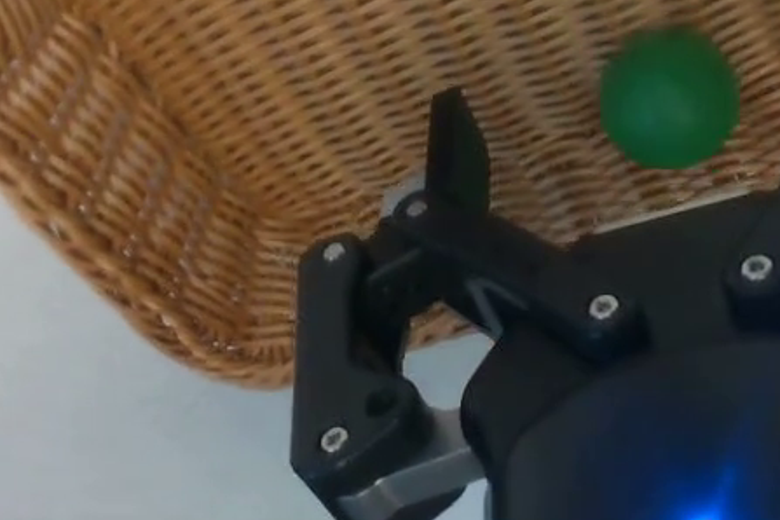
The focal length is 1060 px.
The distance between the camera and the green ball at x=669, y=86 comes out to 13 inches.
